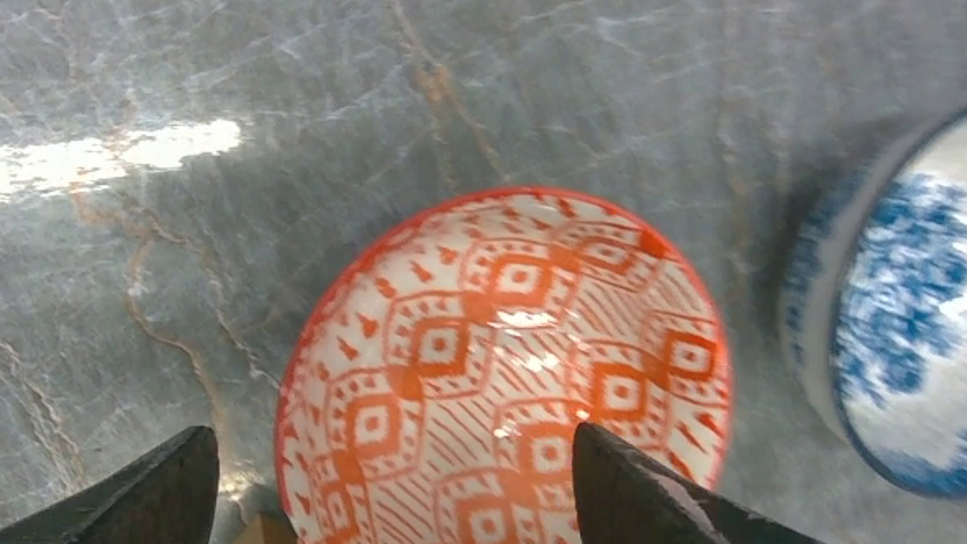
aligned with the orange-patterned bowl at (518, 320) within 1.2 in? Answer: no
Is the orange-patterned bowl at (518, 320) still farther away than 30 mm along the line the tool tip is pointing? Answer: yes
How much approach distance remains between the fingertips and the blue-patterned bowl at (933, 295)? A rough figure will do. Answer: around 9 cm
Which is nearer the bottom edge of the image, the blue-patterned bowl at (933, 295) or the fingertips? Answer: the fingertips
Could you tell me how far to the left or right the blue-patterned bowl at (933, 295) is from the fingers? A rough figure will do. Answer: right by 19 cm
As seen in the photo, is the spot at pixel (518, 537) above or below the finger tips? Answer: below
